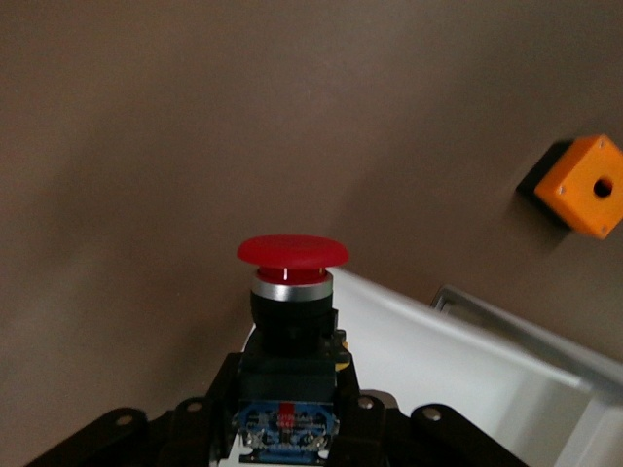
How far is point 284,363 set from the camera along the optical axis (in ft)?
0.41

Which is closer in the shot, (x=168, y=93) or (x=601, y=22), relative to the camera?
(x=168, y=93)

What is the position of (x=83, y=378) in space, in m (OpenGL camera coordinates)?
(-0.259, -0.162, -0.419)

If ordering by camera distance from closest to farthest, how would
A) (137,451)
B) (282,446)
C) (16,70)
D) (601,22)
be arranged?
(137,451)
(282,446)
(16,70)
(601,22)

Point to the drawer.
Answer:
[468, 374]

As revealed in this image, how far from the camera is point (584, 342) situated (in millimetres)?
476

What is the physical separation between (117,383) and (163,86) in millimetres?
330

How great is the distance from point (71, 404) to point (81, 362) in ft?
0.17

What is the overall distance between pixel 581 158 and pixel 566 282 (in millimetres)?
169

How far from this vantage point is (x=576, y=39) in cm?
40.8

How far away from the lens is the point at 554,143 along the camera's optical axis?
0.42m

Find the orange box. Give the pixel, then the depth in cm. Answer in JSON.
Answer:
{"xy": [581, 184], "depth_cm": 37.0}

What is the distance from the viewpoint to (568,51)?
16.12 inches

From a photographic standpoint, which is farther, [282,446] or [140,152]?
[140,152]

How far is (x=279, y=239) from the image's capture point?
0.456 feet

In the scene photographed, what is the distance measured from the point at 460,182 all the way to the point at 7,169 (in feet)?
1.56

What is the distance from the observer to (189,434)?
99 millimetres

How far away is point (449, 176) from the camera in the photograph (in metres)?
0.42

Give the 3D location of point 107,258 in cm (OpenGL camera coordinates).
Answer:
(-22.0, -2.5, -39.9)
